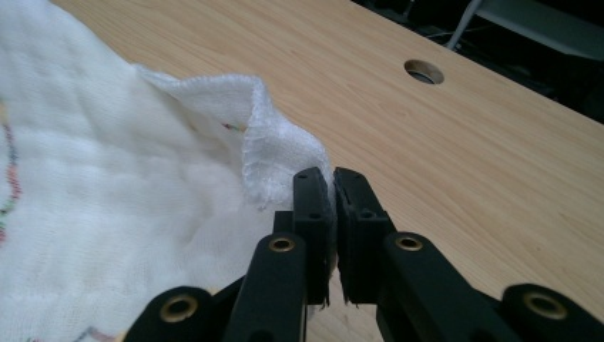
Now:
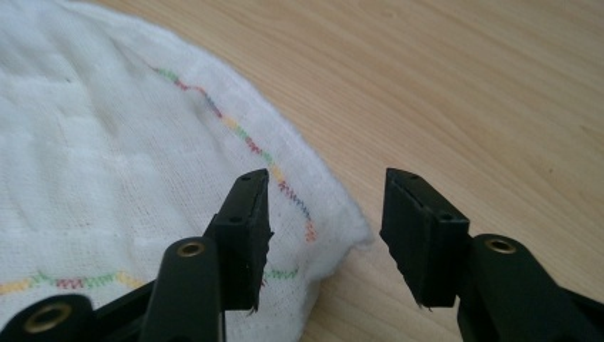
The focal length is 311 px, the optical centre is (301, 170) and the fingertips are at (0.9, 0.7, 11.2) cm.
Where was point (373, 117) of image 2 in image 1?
[395, 197]
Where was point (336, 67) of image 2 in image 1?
[364, 155]
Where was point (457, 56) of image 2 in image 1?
[458, 150]
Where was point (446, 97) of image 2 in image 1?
[451, 184]
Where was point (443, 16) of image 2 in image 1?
[445, 117]
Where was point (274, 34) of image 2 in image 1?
[315, 126]
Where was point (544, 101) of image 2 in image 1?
[529, 191]
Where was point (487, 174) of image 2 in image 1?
[488, 249]
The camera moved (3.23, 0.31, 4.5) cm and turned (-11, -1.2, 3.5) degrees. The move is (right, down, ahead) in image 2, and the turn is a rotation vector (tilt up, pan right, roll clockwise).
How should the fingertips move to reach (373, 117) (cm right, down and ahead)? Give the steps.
Same point in image 1: (395, 197)
Lens distortion: small
With the camera's turn undone = (395, 197) rotated by (11, 1.2, -3.5) degrees = (402, 131)
Parallax in x = 402 - 373 = 29 px
Pixels from centre = 402 - 301 = 101 px
Depth = (focal length × move right - pixels from centre × move ahead) / parallax = (311 × 3.23 - 101 × 4.5) / 29 = (1004.53 - 454.5) / 29 = 550.03 / 29 = 19.0 cm
Right of the camera = (x - centre x) × depth / focal length = (373 - 301) × 19.0 / 311 = 4.4 cm
Down from the camera = (y - centre y) × depth / focal length = (117 - 170) × 19.0 / 311 = -3.2 cm
Offset = (right, down, depth) - fingertips = (4.4, -3.2, 19.0) - (0.9, 0.7, 11.2) = (3.5, -3.9, 7.8) cm
If I closed now, would that point be between the fingertips? no
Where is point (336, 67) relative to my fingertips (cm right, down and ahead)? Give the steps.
Same point in image 1: (364, 155)
Lens distortion: small
With the camera's turn undone = (364, 155) rotated by (11, 1.2, -3.5) degrees = (370, 89)
Parallax in x = 370 - 336 = 34 px
Pixels from centre = 370 - 301 = 69 px
Depth = (focal length × move right - pixels from centre × move ahead) / parallax = (311 × 3.23 - 69 × 4.5) / 34 = (1004.53 - 310.5) / 34 = 694.03 / 34 = 20.4 cm
Right of the camera = (x - centre x) × depth / focal length = (336 - 301) × 20.4 / 311 = 2.3 cm
Down from the camera = (y - centre y) × depth / focal length = (67 - 170) × 20.4 / 311 = -6.8 cm
Offset = (right, down, depth) - fingertips = (2.3, -6.8, 20.4) - (0.9, 0.7, 11.2) = (1.4, -7.5, 9.2) cm
If I closed now, would that point be between the fingertips? no
